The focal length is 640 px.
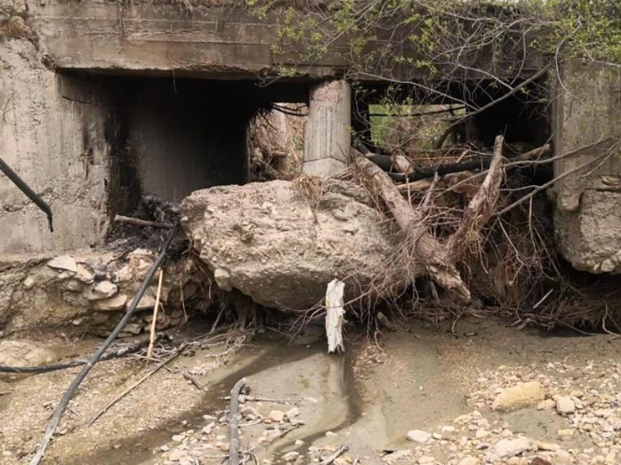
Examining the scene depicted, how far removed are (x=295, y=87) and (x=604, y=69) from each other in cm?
317

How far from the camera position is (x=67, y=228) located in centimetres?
574

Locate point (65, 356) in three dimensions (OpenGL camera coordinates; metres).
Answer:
(-2.05, -1.04, -5.59)

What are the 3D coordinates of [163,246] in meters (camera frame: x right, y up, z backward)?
(-1.29, -0.12, -5.81)

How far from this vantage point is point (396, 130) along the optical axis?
6.13 m

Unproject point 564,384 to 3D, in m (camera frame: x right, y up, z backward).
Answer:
(1.77, -1.06, -4.39)

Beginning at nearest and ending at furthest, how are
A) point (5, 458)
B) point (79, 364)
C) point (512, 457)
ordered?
point (512, 457), point (5, 458), point (79, 364)

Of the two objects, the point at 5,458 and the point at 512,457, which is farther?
the point at 5,458

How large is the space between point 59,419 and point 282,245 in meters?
2.04

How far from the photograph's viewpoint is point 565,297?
5632mm

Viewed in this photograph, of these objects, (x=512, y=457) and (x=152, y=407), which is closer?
(x=512, y=457)

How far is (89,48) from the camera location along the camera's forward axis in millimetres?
5493

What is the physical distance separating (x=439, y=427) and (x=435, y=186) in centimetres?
223

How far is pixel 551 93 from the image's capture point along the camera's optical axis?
5169 millimetres

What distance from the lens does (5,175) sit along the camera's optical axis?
5.40 meters

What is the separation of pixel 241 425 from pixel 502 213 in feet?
9.20

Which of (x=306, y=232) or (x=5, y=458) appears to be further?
(x=306, y=232)

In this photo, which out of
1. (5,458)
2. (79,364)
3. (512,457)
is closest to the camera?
(512,457)

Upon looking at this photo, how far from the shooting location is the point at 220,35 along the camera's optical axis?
5.56 meters

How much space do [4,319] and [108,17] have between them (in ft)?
8.72

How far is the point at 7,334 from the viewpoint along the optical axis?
5.56m

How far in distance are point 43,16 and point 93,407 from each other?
3198 mm

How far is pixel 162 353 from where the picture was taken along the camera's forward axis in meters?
5.63
